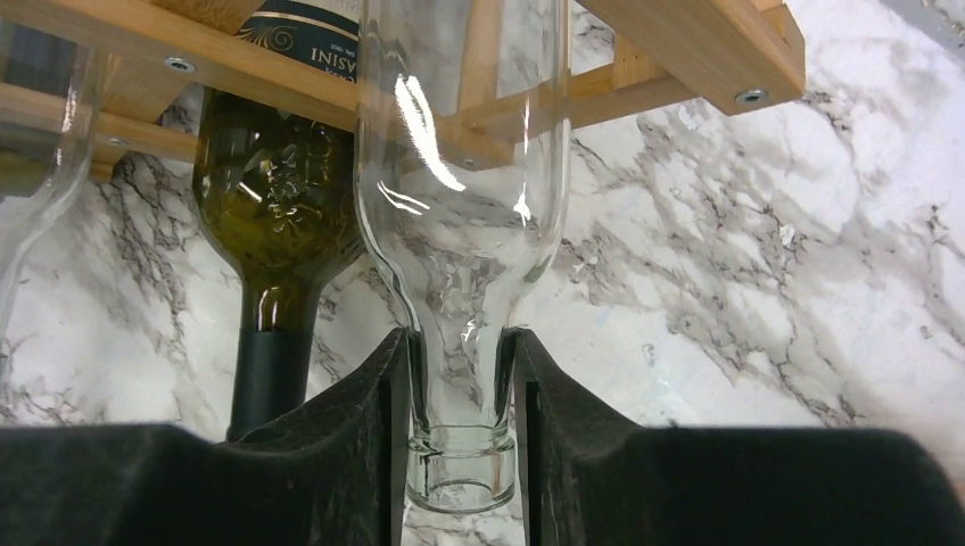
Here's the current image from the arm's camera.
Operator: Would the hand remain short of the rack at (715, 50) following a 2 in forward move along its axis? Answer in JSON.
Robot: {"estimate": false}
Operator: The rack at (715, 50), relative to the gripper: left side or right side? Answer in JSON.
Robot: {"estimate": "right"}
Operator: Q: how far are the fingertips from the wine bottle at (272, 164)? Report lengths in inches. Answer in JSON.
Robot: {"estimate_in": 4.0}
